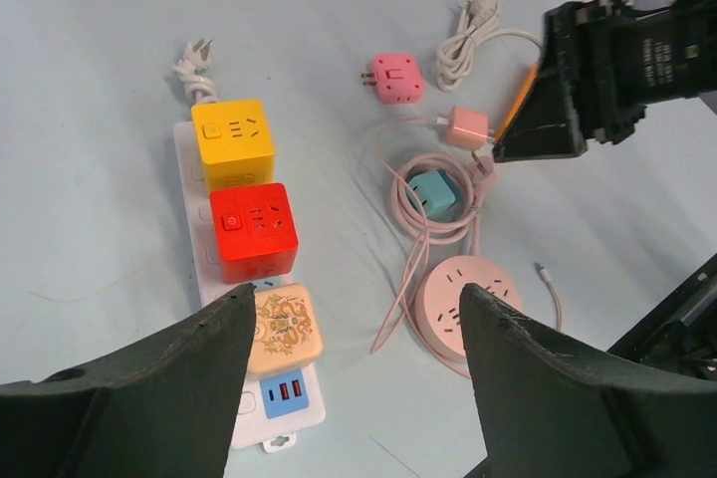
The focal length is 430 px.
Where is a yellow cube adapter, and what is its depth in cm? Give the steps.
Location: (230, 121)
Opposite edges: (199, 148), (271, 138)
Size in pixels = √((271 - 199)² + (148 - 138)²) = 73 px
Actual size ≈ 5.8 cm
Depth = focal length × actual size / size in pixels = 430 × 5.8 / 73 = 34.2 cm
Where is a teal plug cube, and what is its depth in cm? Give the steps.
Location: (430, 186)
Opposite edges: (414, 176), (447, 209)
Size in pixels = √((447 - 414)² + (209 - 176)²) = 47 px
Actual size ≈ 4.9 cm
Depth = focal length × actual size / size in pixels = 430 × 4.9 / 47 = 44.8 cm
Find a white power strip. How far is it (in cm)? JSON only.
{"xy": [263, 430], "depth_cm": 32.6}
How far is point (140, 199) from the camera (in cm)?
40.7
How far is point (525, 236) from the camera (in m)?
0.482
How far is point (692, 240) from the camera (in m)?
0.533
